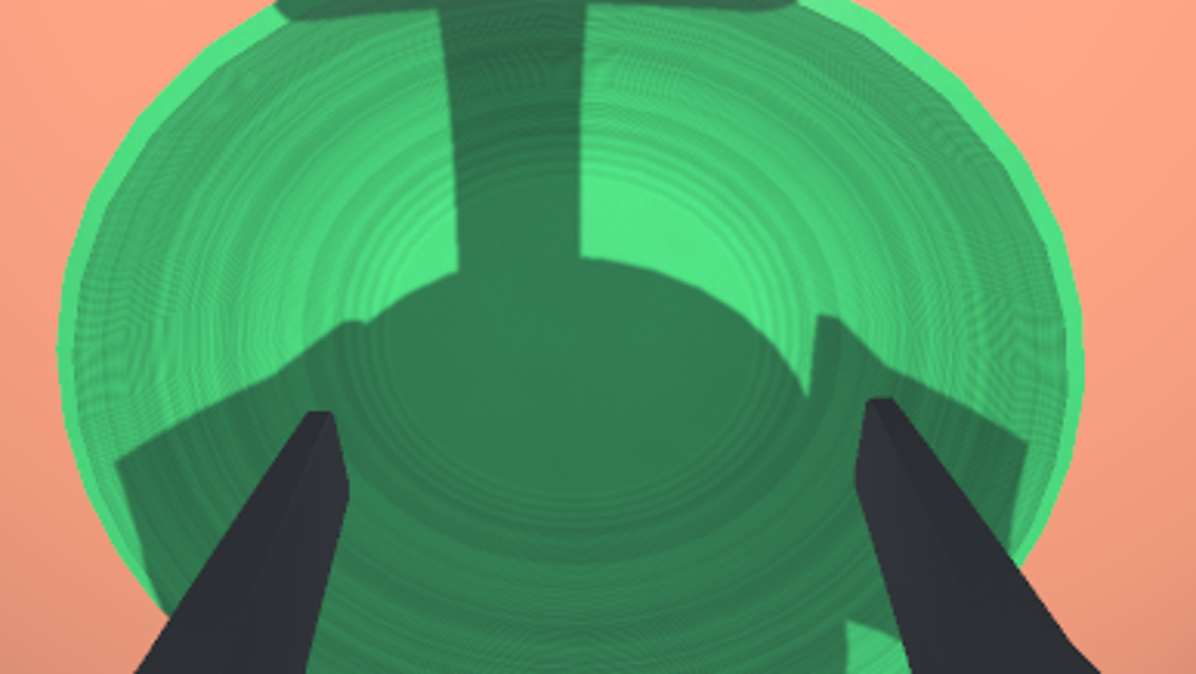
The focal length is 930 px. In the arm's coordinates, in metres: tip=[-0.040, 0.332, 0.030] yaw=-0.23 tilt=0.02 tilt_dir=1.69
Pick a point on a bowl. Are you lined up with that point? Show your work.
Bowl: pixel (570, 341)
Where the gripper would land: (599, 318)
Error right in the picture ≈ -0.005 m
Error up in the picture ≈ -0.005 m
Picture right, in the arm's axes = (cos(yaw), sin(yaw)) = (cos(-0.23), sin(-0.23)) = (0.974, -0.228)
Picture up, in the arm's axes = (-sin(yaw), cos(yaw)) = (0.228, 0.974)
Move = error right × picture right + error up × picture up = -0.005 × (0.974, -0.228) + (-0.005) × (0.228, 0.974) = (-0.006, -0.004) m
New position = tip + move = (-0.040, 0.332) + (-0.006, -0.004) = (-0.046, 0.328) m
Distance to move = √((-0.006)² + (-0.004)²) = 0.007 m
Lined up (within 0.02 m)? 0.007 < 0.02, so yes
